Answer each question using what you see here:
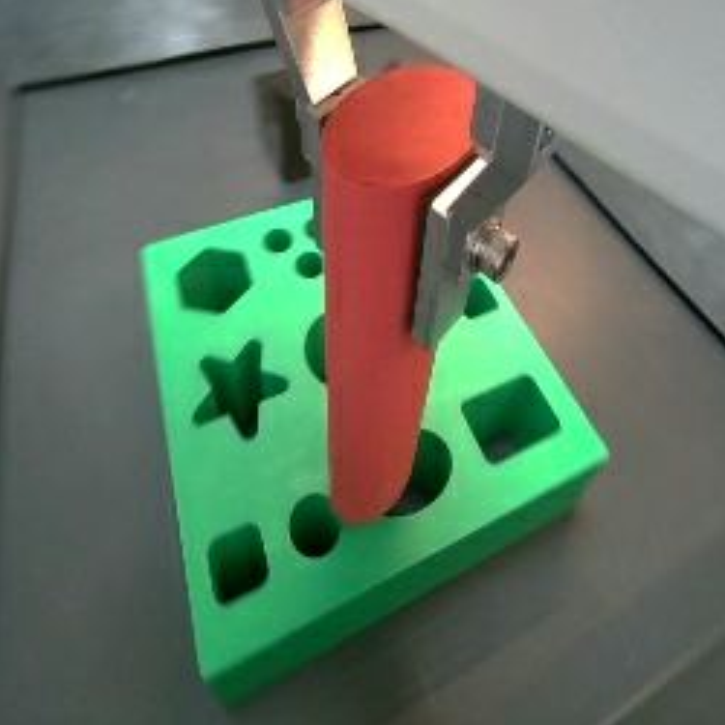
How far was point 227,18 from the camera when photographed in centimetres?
63.6

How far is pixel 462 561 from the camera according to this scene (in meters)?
0.26

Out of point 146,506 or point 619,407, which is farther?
point 619,407

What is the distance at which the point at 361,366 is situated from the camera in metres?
0.15

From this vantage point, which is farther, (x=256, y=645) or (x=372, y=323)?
(x=256, y=645)

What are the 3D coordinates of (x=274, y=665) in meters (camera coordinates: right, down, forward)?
(-0.044, 0.113, 0.224)

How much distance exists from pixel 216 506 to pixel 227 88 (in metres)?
0.45

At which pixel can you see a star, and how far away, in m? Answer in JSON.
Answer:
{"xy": [233, 390], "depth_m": 0.295}

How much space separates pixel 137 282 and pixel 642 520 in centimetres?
40.3

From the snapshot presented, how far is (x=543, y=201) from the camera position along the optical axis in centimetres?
46.3

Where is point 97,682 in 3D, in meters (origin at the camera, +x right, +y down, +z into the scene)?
(-0.140, 0.127, 0.236)

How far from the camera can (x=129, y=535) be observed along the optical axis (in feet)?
0.90

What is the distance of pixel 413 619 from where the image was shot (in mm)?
260

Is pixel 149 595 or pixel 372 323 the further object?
pixel 149 595

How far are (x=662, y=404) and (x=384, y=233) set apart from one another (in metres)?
0.32

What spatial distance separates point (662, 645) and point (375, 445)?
212 mm

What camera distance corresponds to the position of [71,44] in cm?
58.1

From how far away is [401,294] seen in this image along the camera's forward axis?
0.13 meters

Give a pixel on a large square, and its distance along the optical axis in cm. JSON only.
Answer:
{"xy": [511, 419], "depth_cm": 31.2}
